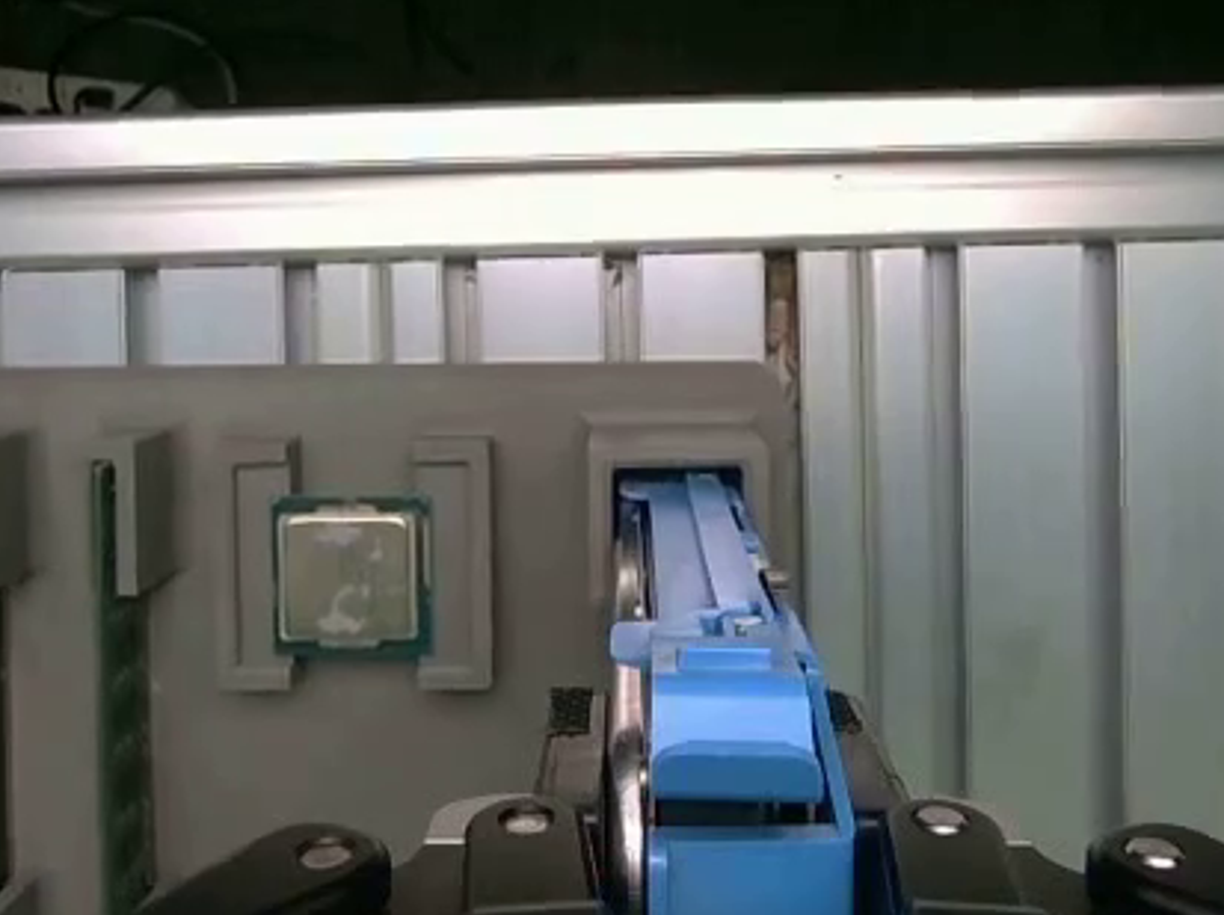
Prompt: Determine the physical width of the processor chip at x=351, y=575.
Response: A gripper closing on the processor chip at x=351, y=575 needs an opening of about 3.6cm.

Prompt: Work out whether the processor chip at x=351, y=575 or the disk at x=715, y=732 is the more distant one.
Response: Between the processor chip at x=351, y=575 and the disk at x=715, y=732, the more distant from the lens is the processor chip.

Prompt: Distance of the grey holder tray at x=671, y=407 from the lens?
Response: The distance between the lens and the grey holder tray at x=671, y=407 is 28.4cm.

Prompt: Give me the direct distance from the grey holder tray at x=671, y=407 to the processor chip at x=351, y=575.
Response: The direct distance between the grey holder tray at x=671, y=407 and the processor chip at x=351, y=575 works out to 8.5cm.

